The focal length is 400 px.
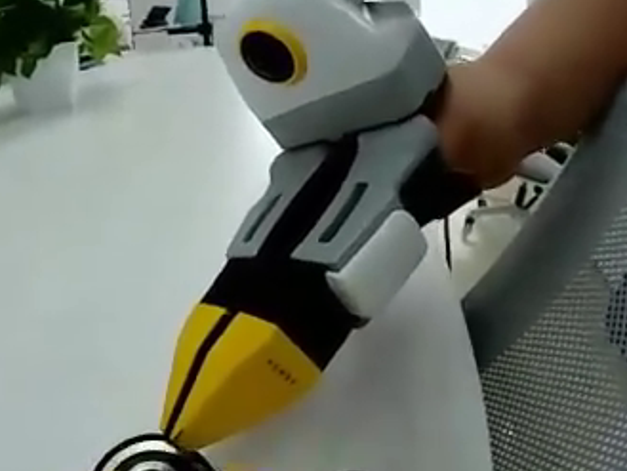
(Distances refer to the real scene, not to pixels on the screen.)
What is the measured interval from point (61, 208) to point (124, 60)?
3.843 feet

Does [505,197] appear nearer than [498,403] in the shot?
No

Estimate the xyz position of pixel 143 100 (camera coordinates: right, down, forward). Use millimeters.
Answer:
(-278, -244, 632)

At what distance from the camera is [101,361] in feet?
0.544

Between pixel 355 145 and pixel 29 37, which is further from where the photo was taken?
pixel 29 37

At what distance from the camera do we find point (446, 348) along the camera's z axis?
8.32 inches

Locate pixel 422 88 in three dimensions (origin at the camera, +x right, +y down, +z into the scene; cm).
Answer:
(4.1, -5.1, 13.2)

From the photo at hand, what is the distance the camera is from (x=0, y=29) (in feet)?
1.536

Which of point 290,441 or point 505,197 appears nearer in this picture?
point 290,441

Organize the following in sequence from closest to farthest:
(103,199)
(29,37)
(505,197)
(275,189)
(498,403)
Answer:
1. (275,189)
2. (498,403)
3. (103,199)
4. (29,37)
5. (505,197)

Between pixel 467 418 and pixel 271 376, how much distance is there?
12.0 centimetres

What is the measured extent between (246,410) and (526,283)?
0.196 metres

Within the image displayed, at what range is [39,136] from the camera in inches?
18.38

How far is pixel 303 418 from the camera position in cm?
16.0

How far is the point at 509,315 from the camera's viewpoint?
0.230 meters

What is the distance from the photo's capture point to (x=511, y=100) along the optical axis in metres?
0.164

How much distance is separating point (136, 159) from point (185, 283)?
0.731ft

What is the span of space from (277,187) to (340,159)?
0.098 ft

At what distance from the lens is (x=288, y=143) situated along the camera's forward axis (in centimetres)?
17.5

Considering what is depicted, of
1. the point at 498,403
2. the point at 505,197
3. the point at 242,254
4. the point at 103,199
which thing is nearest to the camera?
the point at 242,254

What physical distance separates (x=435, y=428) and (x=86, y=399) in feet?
0.524

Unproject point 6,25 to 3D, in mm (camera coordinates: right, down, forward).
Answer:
(-470, -387, 470)

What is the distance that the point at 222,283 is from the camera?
14.7 centimetres
